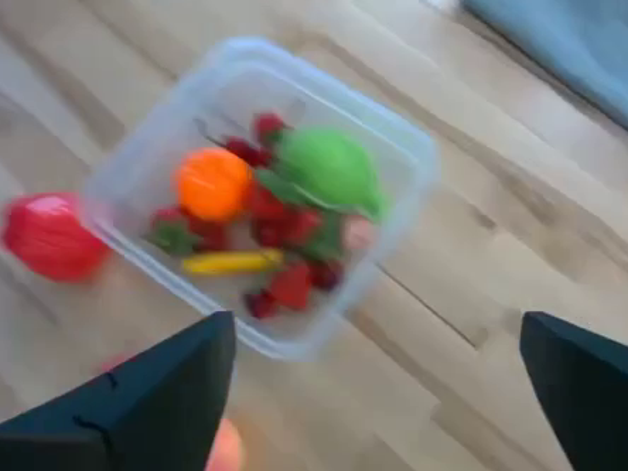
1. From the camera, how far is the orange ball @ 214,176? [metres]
0.309 m
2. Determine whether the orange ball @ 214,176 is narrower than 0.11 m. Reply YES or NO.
YES
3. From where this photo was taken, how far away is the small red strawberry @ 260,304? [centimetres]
30.3 cm
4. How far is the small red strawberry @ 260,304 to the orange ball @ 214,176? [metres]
0.092 m
